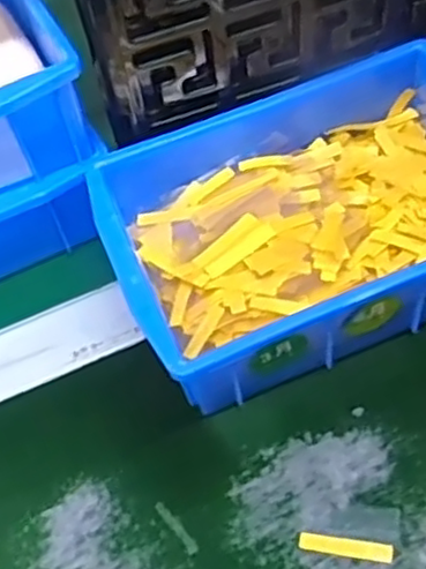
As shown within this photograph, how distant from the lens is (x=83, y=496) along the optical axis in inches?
13.77

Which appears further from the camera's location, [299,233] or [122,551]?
[299,233]

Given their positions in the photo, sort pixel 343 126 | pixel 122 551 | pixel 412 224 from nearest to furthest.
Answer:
pixel 122 551 → pixel 412 224 → pixel 343 126

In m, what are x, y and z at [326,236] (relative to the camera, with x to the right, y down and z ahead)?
(0.056, -0.024, 0.375)

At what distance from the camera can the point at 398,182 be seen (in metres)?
0.392

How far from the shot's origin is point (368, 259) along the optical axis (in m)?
0.367

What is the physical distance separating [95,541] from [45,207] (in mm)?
171

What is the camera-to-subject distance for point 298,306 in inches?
14.15

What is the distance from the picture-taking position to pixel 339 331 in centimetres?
34.3

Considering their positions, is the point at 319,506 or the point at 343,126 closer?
the point at 319,506

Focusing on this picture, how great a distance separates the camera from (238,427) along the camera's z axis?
1.183ft

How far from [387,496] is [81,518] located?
0.137m

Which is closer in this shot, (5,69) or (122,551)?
(122,551)

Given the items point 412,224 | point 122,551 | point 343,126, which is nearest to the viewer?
point 122,551

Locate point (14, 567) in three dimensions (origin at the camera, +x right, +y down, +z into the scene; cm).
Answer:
(-8.7, 12.4, 33.5)

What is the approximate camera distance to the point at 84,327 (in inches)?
15.74

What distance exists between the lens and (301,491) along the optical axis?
0.340 m

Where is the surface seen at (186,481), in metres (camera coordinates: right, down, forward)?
(-0.012, 0.091, 0.350)

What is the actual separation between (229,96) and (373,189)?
0.292 ft

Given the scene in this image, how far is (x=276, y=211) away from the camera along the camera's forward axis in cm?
38.9

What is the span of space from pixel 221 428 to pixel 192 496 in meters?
0.035

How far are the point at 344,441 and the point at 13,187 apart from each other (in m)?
0.202

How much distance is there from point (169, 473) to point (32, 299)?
0.180 metres
